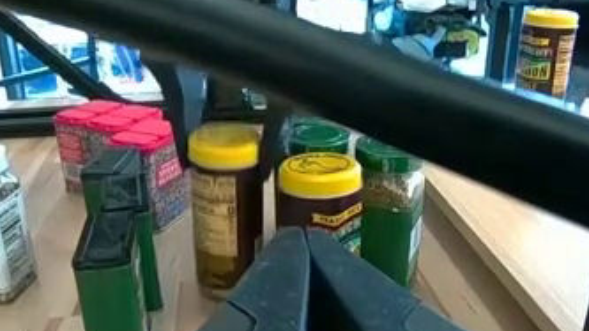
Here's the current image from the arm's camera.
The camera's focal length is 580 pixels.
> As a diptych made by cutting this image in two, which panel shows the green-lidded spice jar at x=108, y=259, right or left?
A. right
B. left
B
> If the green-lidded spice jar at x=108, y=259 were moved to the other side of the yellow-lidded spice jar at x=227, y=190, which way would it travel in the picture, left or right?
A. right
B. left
A
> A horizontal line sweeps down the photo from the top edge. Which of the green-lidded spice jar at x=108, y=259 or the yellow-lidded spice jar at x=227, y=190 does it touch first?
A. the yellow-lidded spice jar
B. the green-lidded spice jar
A
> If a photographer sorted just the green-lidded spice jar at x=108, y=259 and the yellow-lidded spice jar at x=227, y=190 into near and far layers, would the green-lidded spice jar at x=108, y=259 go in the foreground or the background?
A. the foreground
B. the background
A
